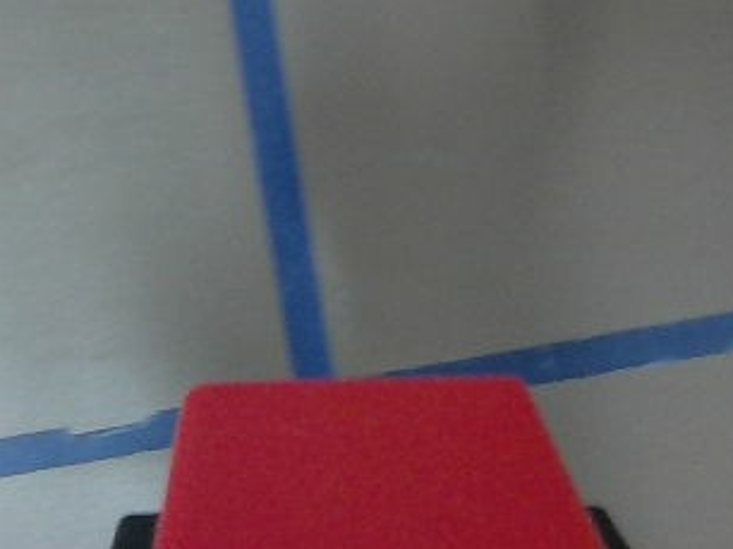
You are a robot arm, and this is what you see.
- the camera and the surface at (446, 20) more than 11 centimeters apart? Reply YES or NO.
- YES
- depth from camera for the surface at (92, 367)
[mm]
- Its depth is about 277 millimeters.
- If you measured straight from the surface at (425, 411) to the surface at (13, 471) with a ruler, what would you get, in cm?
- It's about 17.1 centimeters.
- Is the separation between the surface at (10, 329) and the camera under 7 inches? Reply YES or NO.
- NO
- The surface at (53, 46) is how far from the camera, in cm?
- 25.5 centimeters from the camera.
